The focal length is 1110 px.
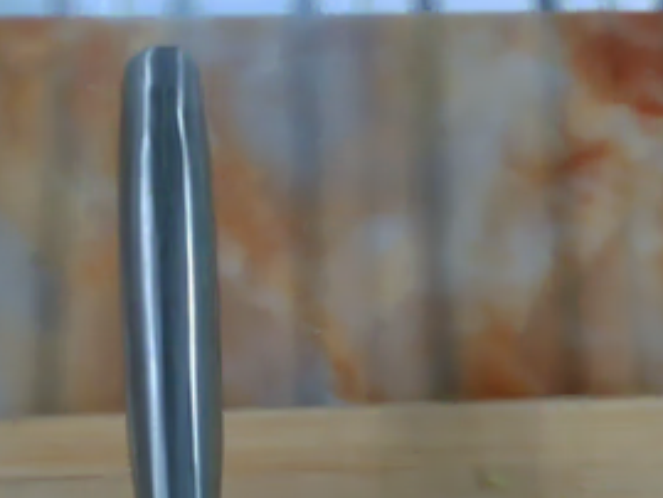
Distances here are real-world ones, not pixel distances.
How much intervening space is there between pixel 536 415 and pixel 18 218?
16.9 cm

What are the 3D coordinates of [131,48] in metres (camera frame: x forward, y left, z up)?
(0.366, 0.066, 0.067)

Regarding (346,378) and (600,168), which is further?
(600,168)

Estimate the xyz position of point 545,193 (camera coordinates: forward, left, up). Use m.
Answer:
(0.368, -0.068, 0.018)

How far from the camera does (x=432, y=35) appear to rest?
0.379m

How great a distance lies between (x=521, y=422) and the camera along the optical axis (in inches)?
12.96

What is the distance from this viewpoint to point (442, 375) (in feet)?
1.143

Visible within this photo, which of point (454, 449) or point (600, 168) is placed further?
point (600, 168)

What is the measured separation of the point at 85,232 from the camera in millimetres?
347

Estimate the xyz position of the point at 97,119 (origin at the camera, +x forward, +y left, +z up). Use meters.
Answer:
(0.358, 0.076, 0.042)

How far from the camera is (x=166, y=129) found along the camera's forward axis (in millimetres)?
162

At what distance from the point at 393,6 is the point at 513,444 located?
0.151 meters

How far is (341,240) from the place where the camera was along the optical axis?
1.169ft

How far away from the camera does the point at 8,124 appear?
1.160 feet

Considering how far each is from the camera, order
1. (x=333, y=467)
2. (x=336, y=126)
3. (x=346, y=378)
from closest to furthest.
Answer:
(x=333, y=467)
(x=346, y=378)
(x=336, y=126)

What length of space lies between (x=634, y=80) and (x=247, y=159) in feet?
0.425

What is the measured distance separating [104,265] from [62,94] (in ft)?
0.195

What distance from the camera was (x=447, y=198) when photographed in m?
0.364

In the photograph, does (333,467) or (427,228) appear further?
(427,228)

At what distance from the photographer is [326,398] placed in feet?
1.123

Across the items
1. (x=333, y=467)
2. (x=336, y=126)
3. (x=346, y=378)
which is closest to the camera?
(x=333, y=467)

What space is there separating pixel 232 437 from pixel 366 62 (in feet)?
0.441

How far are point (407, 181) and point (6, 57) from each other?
0.452 ft
